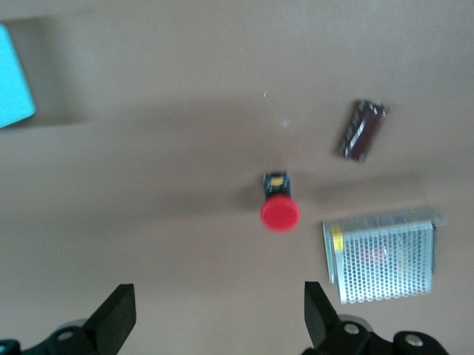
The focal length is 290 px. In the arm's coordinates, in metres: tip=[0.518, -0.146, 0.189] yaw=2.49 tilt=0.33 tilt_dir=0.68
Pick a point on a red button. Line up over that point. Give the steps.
Red button: at (280, 211)
Going straight down, the gripper lands at: (243, 166)
Error right in the image: about 0.041 m
Error up in the image: about -0.021 m
Image right, in the arm's axes = (cos(yaw), sin(yaw)) = (cos(2.49), sin(2.49)) = (-0.795, 0.606)
Image up, in the arm's axes = (-sin(yaw), cos(yaw)) = (-0.606, -0.795)
Move = error right * image right + error up * image up = 0.041 * (-0.795, 0.606) + (-0.021) * (-0.606, -0.795) = (-0.020, 0.042) m
Target = tip + move = (0.518, -0.146) + (-0.020, 0.042) = (0.498, -0.104) m
Length of the move = sqrt((-0.020)^2 + 0.042^2) = 0.047 m
Lined up to begin with (within 0.02 m)? 0.047 >= 0.02, so no
